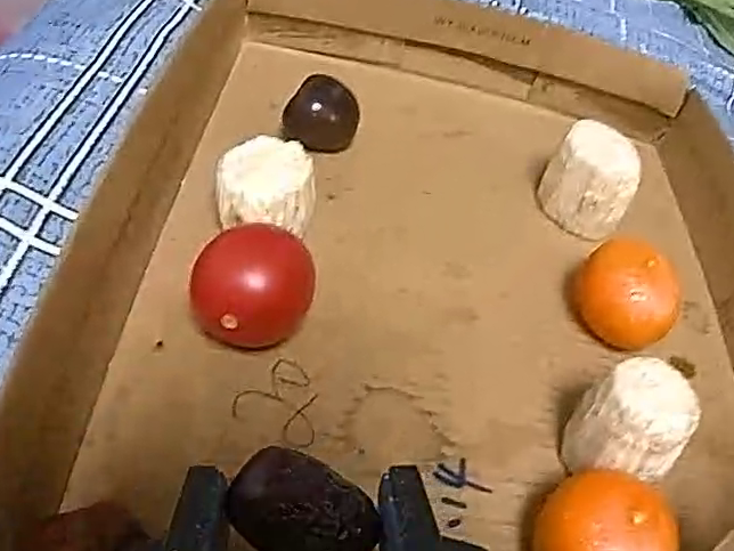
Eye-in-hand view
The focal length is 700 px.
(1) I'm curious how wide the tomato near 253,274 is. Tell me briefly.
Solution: Probably around 0.03 m.
